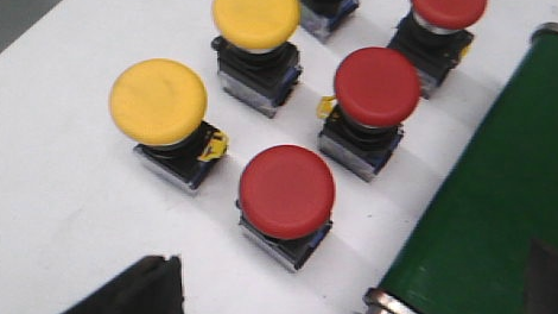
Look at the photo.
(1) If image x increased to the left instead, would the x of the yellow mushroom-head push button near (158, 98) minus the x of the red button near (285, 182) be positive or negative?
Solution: positive
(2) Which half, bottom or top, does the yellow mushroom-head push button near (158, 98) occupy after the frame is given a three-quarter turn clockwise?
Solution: bottom
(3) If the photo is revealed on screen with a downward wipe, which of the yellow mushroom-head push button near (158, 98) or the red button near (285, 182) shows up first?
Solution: the yellow mushroom-head push button
